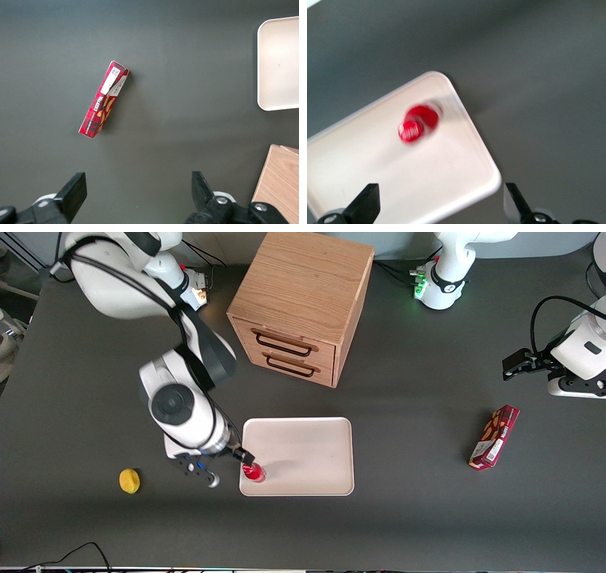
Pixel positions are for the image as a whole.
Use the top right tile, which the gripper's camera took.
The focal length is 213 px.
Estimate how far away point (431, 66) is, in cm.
39.1
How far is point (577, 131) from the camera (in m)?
0.402
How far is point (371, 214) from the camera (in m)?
0.126
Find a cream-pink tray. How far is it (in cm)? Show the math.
Location: (357, 169)
Edges: (312, 213), (474, 125)
Apparent span = √((474 − 312)² + (213 − 125)²) = 184 px
Real span ≈ 36.5 cm
Distance = focal length × real span / apparent span = 213 × 36.5 / 184 = 42.3 cm
